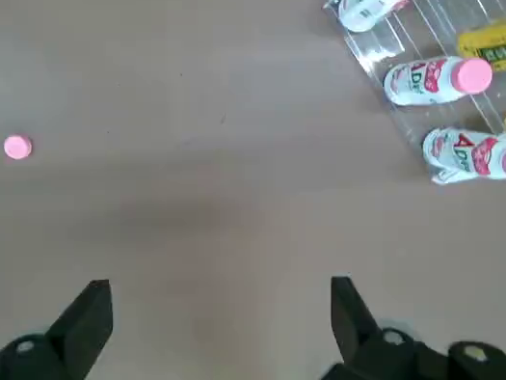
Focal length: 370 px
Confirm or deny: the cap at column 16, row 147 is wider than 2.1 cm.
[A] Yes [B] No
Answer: [A]
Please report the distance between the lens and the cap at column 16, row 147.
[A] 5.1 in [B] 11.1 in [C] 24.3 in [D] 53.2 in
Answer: [C]
